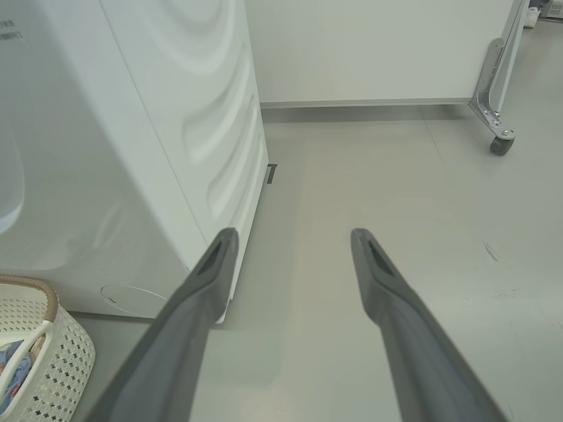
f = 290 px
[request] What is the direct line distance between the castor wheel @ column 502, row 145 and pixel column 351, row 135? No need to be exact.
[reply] Just about 39 cm.
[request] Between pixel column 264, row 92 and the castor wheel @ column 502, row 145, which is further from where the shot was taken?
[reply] That's pixel column 264, row 92.
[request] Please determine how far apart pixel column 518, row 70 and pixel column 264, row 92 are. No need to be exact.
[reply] Close to 108 cm.
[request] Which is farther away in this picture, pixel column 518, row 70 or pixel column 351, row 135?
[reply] I'd go with pixel column 518, row 70.
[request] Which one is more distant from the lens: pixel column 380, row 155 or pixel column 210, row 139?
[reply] I think pixel column 380, row 155.
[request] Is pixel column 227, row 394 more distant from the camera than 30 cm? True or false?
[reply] true
